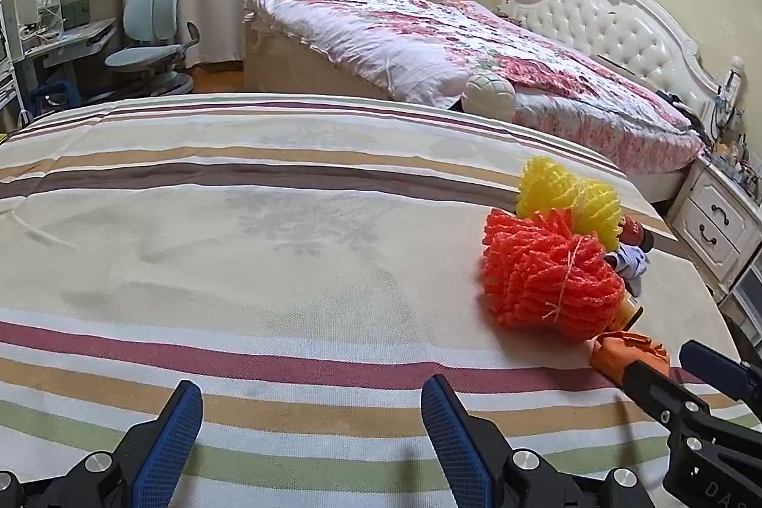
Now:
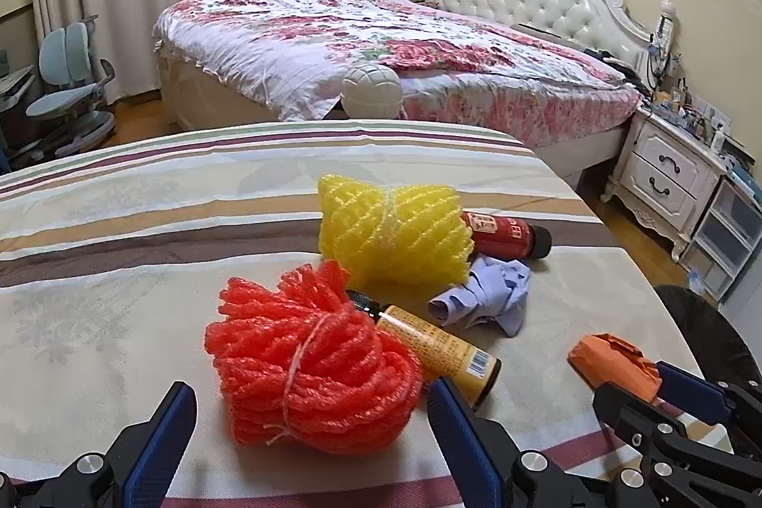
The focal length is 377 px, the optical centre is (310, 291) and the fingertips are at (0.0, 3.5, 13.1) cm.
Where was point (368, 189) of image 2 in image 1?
[568, 171]
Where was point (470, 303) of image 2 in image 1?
[626, 261]
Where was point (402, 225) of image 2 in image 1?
[588, 201]
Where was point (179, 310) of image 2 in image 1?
[420, 231]
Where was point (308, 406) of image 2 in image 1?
[582, 286]
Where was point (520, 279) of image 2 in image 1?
[641, 258]
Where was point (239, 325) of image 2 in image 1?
[524, 234]
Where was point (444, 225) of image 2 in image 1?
[611, 208]
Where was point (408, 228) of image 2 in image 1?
[592, 204]
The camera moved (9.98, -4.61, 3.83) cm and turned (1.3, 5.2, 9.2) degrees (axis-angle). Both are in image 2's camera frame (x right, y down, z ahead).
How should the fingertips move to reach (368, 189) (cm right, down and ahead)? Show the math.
Same point in image 1: (568, 171)
Lens distortion: too large to triangulate
Depth by eye ≈ 15.5 cm
Right of the camera ≈ 2.5 cm
Down from the camera ≈ -4.3 cm
From the fingertips = (right, down, depth) - fingertips = (2.5, -4.3, 15.5) - (0.0, 3.5, 13.1) = (2.5, -7.8, 2.4) cm
Is that point where the fingertips would close? no
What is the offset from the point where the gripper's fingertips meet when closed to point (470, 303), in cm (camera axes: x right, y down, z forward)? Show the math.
Same point in image 1: (626, 261)
Lens distortion: too large to triangulate
Depth by eye ≈ 13.9 cm
Right of the camera ≈ 6.3 cm
Down from the camera ≈ 0.5 cm
From the fingertips = (right, down, depth) - fingertips = (6.3, 0.5, 13.9) - (0.0, 3.5, 13.1) = (6.3, -3.0, 0.8) cm
Is that point where the fingertips would close? no
